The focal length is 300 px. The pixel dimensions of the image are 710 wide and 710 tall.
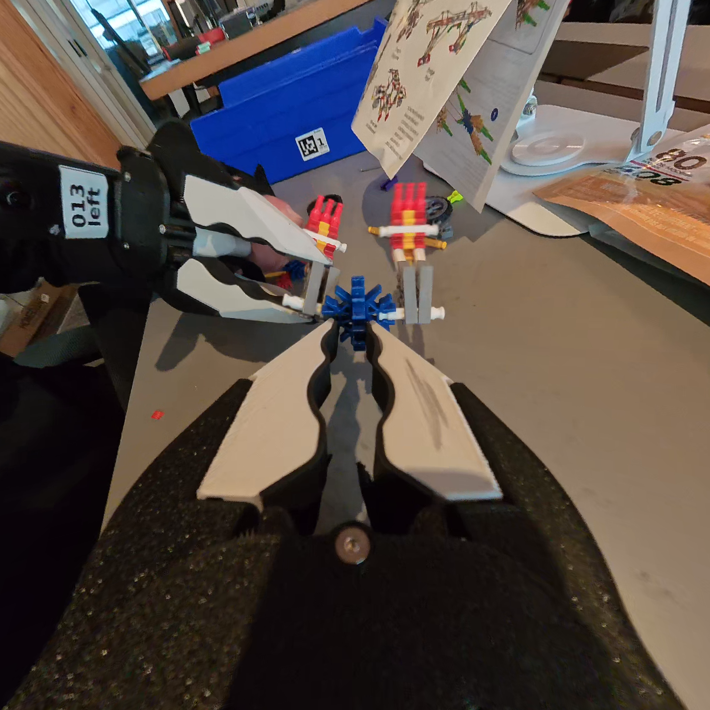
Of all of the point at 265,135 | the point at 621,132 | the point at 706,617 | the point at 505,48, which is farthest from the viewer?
the point at 265,135

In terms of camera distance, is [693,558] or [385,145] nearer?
[693,558]

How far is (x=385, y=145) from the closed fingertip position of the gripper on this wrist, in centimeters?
13.8

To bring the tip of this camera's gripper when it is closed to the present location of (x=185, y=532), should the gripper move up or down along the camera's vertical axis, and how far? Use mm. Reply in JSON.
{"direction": "down", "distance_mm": 49}

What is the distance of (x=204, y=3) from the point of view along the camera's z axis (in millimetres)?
2520

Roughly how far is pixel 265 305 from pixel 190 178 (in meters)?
0.09

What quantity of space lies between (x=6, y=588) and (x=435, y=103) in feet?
1.29

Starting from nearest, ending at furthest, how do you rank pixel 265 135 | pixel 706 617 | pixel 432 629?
pixel 432 629
pixel 706 617
pixel 265 135

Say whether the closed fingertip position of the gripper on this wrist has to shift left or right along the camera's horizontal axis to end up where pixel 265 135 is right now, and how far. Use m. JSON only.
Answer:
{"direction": "left", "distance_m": 0.121}

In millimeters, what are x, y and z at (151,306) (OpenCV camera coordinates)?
(-239, -57, 350)

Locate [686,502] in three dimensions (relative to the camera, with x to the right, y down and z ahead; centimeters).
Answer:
(14.2, 6.3, 12.7)

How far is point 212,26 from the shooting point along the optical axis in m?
2.54

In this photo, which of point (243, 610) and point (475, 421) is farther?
point (475, 421)

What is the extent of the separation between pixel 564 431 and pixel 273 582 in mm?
164

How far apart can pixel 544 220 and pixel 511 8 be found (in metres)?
0.13

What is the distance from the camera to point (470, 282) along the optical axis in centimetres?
23.4

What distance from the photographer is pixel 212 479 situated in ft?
0.22

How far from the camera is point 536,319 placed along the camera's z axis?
0.20 m

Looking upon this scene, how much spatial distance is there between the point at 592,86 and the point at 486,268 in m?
0.34

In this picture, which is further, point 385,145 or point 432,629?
point 385,145

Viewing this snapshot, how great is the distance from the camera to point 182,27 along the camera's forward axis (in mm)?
2782

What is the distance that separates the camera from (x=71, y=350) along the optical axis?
1.610 ft

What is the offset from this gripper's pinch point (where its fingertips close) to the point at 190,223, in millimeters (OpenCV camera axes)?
(-108, -71, 41)

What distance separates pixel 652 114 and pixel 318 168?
0.37 meters

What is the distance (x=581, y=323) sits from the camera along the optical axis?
0.19 meters

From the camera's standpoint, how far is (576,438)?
0.15 m

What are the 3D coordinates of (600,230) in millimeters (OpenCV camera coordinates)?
(180, -92, 219)
